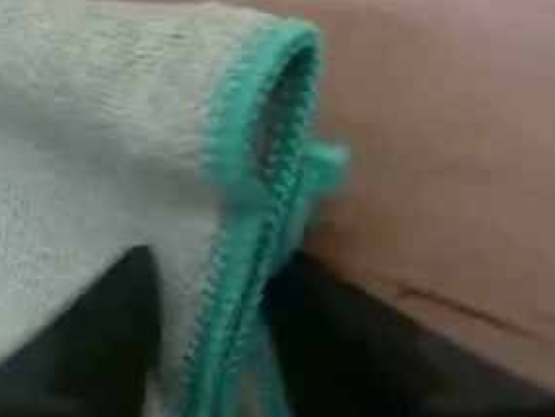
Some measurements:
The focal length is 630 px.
Q: how far pixel (407,12) from pixel (189,0)
[a] 0.08 metres [b] 0.04 metres
A: b
Q: Not the pixel distance, the real one: how far is pixel (468,2) from pixel (92,394)?
[a] 0.14 metres [b] 0.29 metres [c] 0.07 metres
A: c
Q: camera to pixel (468,2) distance pls
[a] 0.09 metres [b] 0.14 metres [c] 0.35 metres [d] 0.22 metres
A: a
Q: dist pixel (108,355) to pixel (481,254)?
[a] 0.08 metres [b] 0.06 metres
A: b
